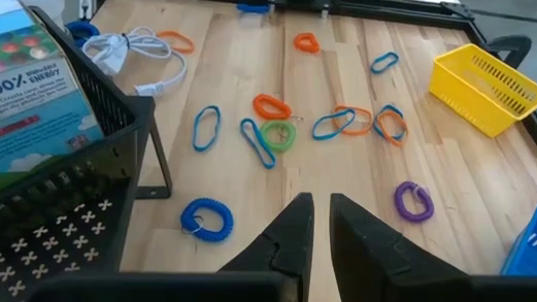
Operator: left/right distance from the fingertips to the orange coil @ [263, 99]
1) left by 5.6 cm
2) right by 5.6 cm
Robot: 1)
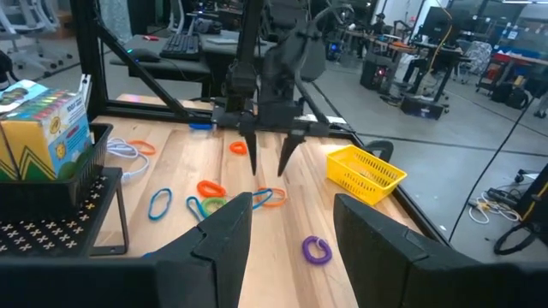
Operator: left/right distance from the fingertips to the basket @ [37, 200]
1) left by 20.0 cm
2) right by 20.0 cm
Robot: 1)
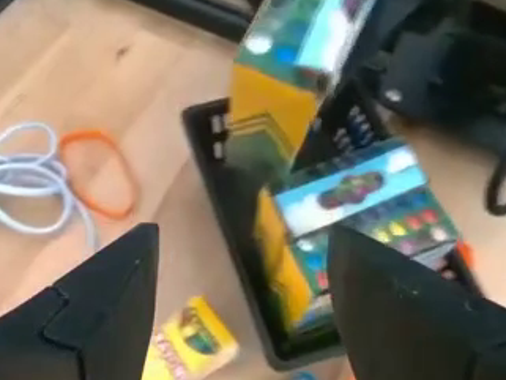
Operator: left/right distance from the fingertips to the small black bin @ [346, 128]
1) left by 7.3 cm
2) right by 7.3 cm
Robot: 2)
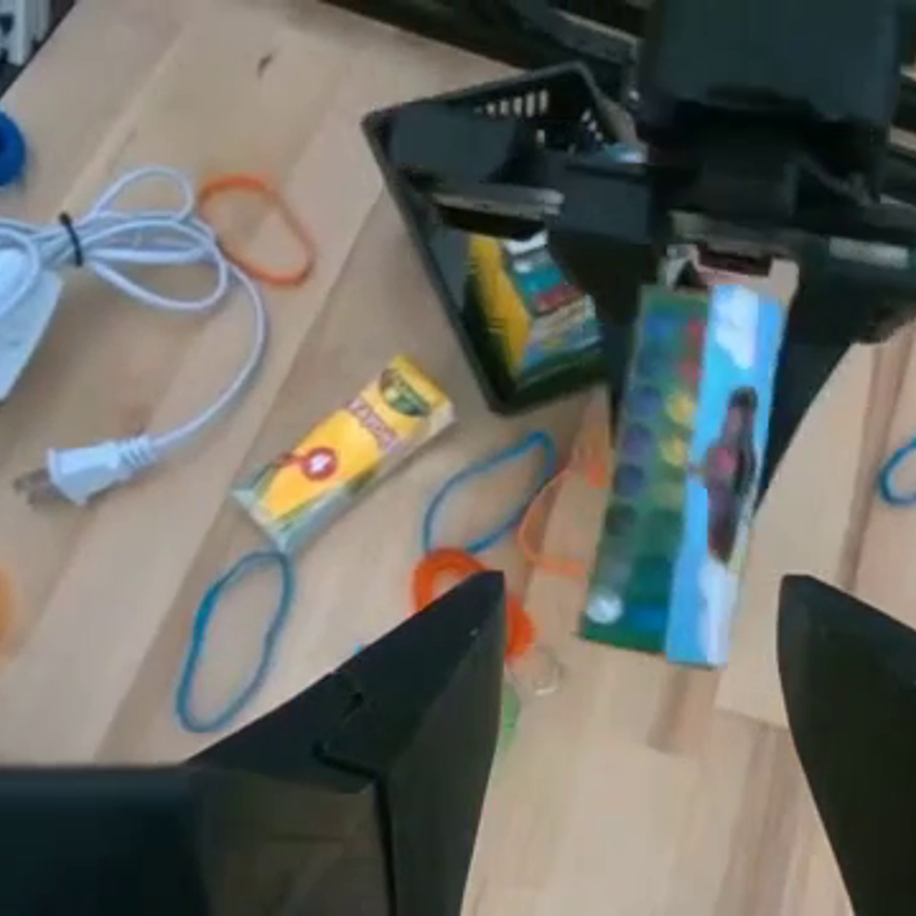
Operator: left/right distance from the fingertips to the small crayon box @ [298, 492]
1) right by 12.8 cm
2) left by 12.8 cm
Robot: 2)
